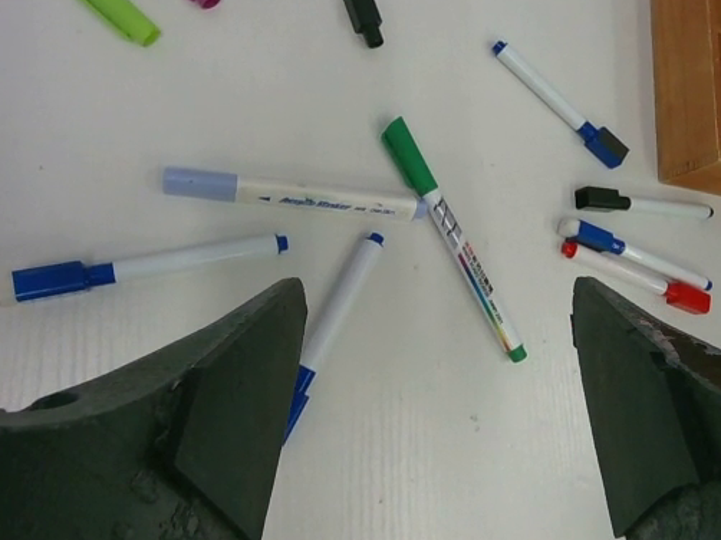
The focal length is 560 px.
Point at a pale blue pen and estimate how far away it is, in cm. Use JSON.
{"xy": [286, 194], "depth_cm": 25.8}
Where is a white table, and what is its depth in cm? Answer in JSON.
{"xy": [451, 478], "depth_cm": 26.9}
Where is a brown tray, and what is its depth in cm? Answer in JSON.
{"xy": [681, 48], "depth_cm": 36.0}
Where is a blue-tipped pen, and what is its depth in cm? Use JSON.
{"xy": [336, 313], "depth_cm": 25.9}
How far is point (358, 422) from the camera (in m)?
0.26
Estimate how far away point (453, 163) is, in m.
0.31
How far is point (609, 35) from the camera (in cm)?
37.2
